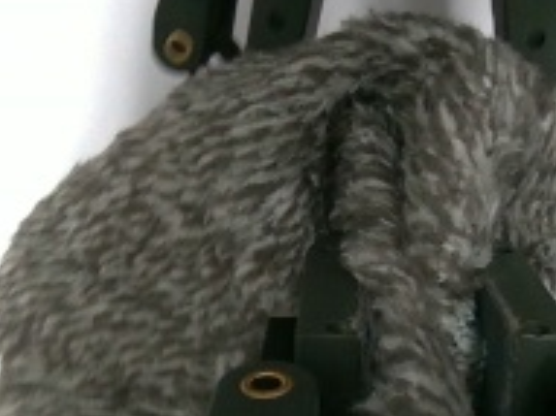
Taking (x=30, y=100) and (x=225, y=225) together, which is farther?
(x=30, y=100)

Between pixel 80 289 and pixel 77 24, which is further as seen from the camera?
pixel 77 24

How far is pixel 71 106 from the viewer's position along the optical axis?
208 millimetres

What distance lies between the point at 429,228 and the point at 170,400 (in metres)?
0.043

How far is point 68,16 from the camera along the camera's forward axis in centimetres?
21.6

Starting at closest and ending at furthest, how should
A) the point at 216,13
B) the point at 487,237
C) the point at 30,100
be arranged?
the point at 487,237
the point at 216,13
the point at 30,100

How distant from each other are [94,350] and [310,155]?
0.043 meters

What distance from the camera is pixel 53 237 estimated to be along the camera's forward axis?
0.354ft

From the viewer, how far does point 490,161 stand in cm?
8.8

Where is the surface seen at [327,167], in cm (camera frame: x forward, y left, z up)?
(9.5, -0.8, 0.6)

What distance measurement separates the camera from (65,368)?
0.098 meters

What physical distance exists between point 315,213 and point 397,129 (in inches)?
0.68

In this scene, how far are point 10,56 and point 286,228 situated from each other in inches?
6.19

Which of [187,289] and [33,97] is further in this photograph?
[33,97]

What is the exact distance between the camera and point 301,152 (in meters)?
0.096

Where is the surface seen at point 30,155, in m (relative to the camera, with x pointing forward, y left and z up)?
(0.205, 0.075, 0.016)

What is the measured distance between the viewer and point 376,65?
0.095 metres

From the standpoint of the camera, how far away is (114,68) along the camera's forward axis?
20.9 cm

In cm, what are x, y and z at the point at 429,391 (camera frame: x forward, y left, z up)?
(7.2, -1.8, -2.2)

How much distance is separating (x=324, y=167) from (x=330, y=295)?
0.077 feet

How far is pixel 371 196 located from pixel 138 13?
0.493 feet

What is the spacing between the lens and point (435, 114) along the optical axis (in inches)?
3.51

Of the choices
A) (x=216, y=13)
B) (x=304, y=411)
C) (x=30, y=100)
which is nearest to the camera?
(x=304, y=411)
